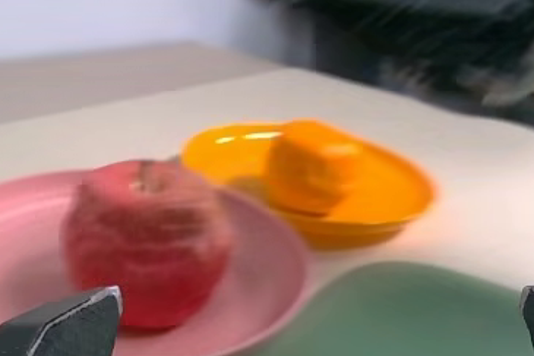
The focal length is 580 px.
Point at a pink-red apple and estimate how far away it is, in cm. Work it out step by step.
Location: (147, 229)
Endpoints: (74, 197), (216, 283)
Size in the image = sqrt((216 - 74)^2 + (283 - 197)^2) = 166 px
Physical size ≈ 7.3 cm
Depth = focal length * physical size / size in the image = 580 * 7.3 / 166 = 25.5 cm
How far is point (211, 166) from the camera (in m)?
0.449
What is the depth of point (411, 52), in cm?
19.0
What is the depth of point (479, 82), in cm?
20.5
